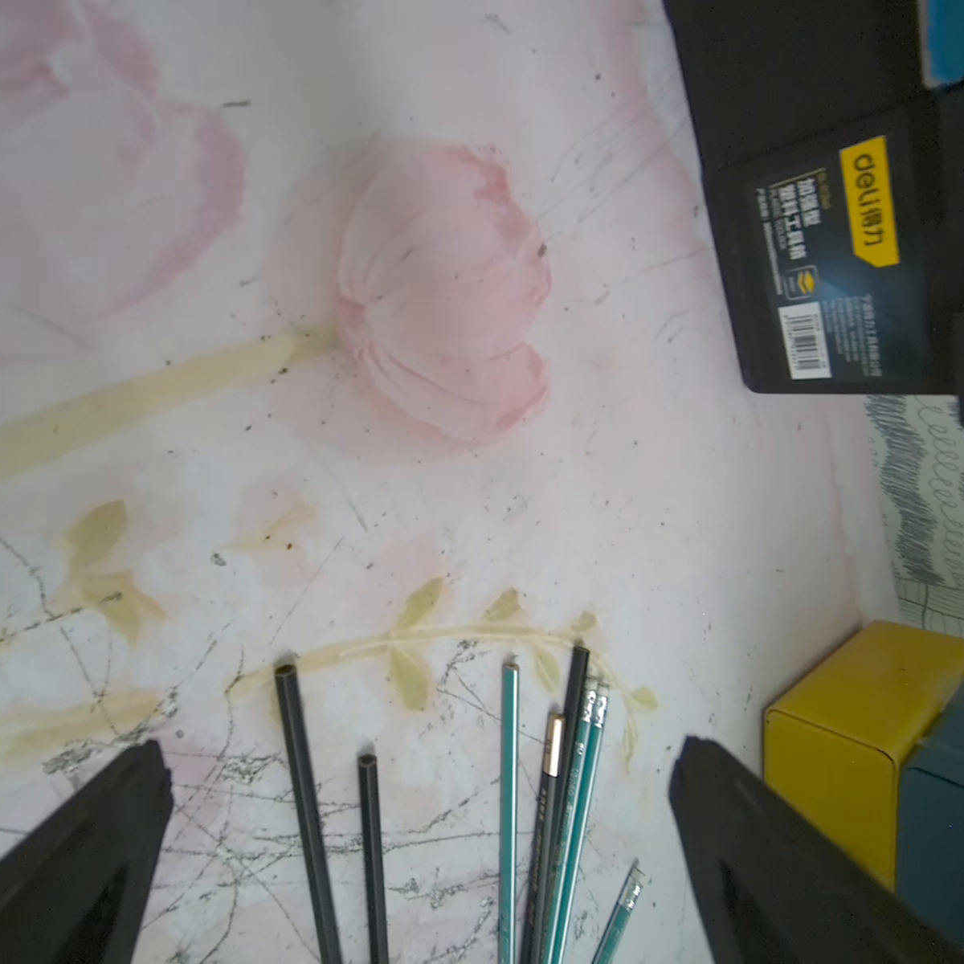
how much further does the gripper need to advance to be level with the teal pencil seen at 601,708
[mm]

131 mm

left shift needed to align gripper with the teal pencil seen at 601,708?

no

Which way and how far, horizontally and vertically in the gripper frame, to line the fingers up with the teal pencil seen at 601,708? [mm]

right by 91 mm, then down by 137 mm

